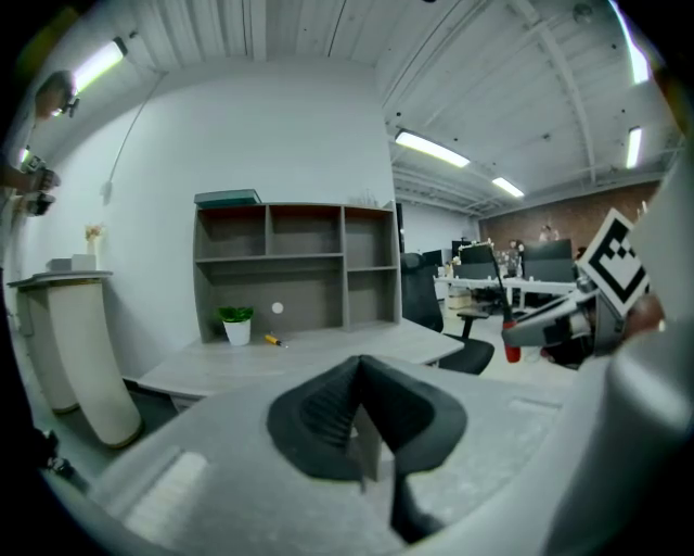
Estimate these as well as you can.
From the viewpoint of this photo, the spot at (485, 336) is 1.78 m away.
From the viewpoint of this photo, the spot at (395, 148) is 2.02 m away.
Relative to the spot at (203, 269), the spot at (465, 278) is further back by 1.77 m.
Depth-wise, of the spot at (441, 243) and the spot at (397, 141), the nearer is the spot at (397, 141).
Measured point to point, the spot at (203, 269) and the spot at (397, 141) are 2.06 m apart.
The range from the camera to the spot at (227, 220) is 0.63 m.
